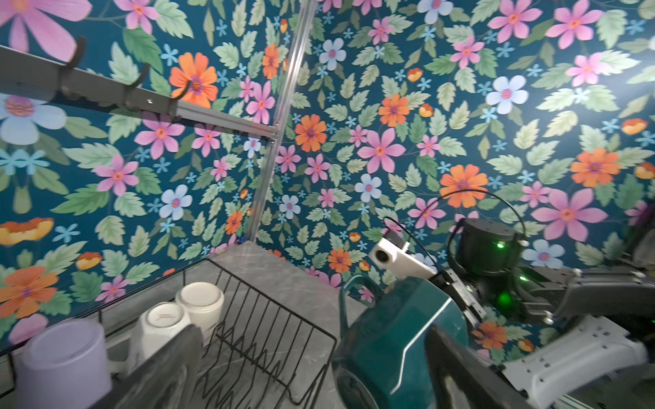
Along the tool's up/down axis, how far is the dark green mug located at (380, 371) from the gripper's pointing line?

0.078 m down

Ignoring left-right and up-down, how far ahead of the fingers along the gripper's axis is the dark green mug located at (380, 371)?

approximately 0.030 m

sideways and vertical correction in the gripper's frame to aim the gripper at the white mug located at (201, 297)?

0.221 m left / 0.258 m down

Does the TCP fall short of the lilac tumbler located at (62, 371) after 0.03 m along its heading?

yes

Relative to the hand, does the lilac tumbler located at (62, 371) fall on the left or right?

left

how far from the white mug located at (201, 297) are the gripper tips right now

approximately 0.426 m

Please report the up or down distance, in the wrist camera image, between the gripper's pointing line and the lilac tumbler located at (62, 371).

0.154 m down

